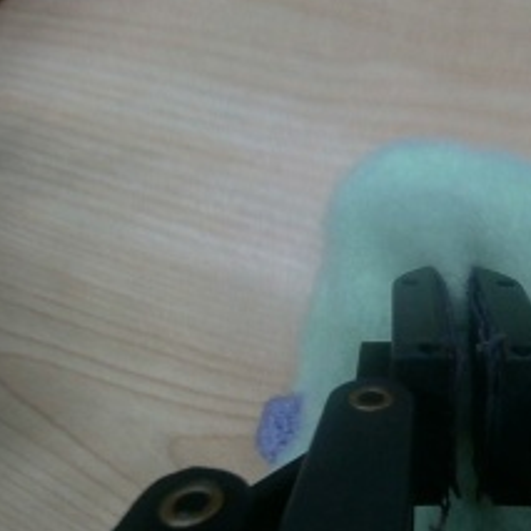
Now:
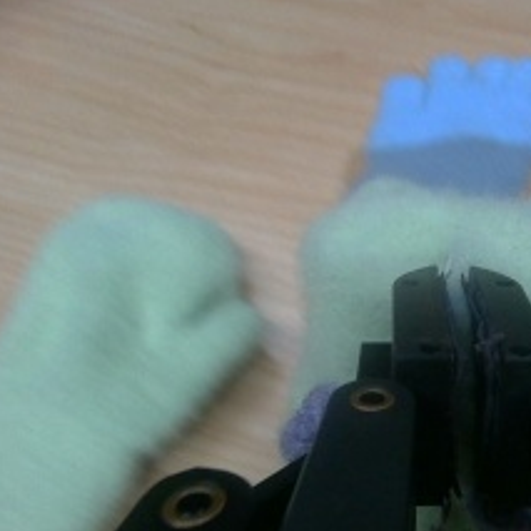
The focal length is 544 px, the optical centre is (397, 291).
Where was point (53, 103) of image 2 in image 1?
[263, 17]
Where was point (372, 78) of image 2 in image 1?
out of view
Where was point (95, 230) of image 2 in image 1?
[411, 194]
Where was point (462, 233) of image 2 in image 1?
moved
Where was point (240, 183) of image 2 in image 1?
out of view
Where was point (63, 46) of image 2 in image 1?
out of view
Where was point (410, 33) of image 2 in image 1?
out of view
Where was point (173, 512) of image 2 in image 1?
on the gripper
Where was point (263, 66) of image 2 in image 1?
out of view
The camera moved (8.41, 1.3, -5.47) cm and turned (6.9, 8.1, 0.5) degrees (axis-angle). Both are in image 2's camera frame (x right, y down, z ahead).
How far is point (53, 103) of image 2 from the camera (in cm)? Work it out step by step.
In image 1: (263, 17)
Lens distortion: small
Without the rotation = (263, 17) rotated by (-6.9, -8.1, -0.5) degrees = (185, 86)
Disparity in x = 185 − 53 = 132 px
Pixels from centre = 185 − 397 = -212 px
Depth = (focal length × move right − pixels from centre × move ahead) / disparity = (544 × 8.41 − (-212) × (-5.47)) / 132 = (4575.04 − 1159.64) / 132 = 3415.4 / 132 = 25.9 cm
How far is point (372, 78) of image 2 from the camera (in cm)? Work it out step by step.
In image 1: out of view, so can't triangulate
Estimated depth ≈ 26.9 cm
